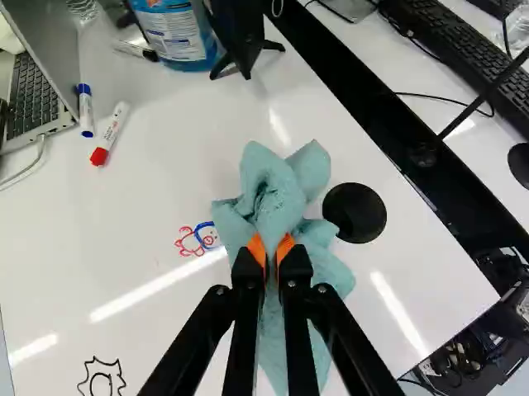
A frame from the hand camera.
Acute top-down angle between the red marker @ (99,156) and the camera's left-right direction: 78°
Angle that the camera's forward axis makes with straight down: 20°
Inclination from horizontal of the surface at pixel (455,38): 4°
